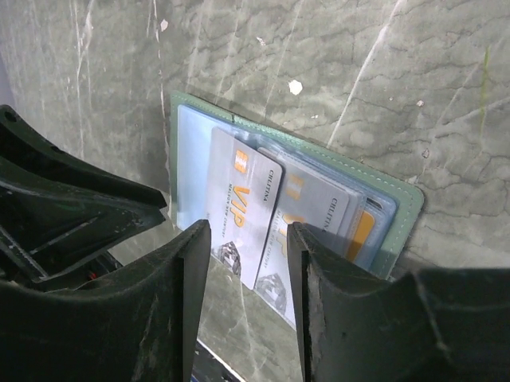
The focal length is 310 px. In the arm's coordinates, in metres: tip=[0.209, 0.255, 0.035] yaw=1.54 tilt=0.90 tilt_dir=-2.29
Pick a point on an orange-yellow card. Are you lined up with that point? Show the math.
Orange-yellow card: at (362, 231)
Where the gripper would land if lowered vertically: (277, 213)
Offset right in the image ≈ 0.043 m
Offset up in the image ≈ 0.003 m
Image right, in the arm's axes = (cos(yaw), sin(yaw)) = (cos(1.54), sin(1.54)) = (0.031, 1.000)
Image up, in the arm's axes = (-sin(yaw), cos(yaw)) = (-1.000, 0.031)
Move = offset right × image right + offset up × image up = 0.043 × (0.031, 1.000) + 0.003 × (-1.000, 0.031) = (-0.002, 0.043) m
Target = tip + move = (0.209, 0.255) + (-0.002, 0.043) = (0.207, 0.298) m
Length of the move = √((-0.002)² + 0.043²) = 0.043 m
Lined up (within 0.02 m)? 0.043 ≥ 0.02, so no
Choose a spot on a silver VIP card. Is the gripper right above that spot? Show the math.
Silver VIP card: at (243, 199)
Where the gripper would land if lowered vertically: (277, 213)
Offset right in the image ≈ -0.024 m
Offset up in the image ≈ 0.000 m
Image right, in the arm's axes = (cos(yaw), sin(yaw)) = (cos(1.54), sin(1.54)) = (0.031, 1.000)
Image up, in the arm's axes = (-sin(yaw), cos(yaw)) = (-1.000, 0.031)
Move = offset right × image right + offset up × image up = -0.024 × (0.031, 1.000) + 0.000 × (-1.000, 0.031) = (-0.001, -0.024) m
Target = tip + move = (0.209, 0.255) + (-0.001, -0.024) = (0.208, 0.231) m
Length of the move = √((-0.001)² + (-0.024)²) = 0.024 m
Lined up (within 0.02 m)? 0.024 ≥ 0.02, so no
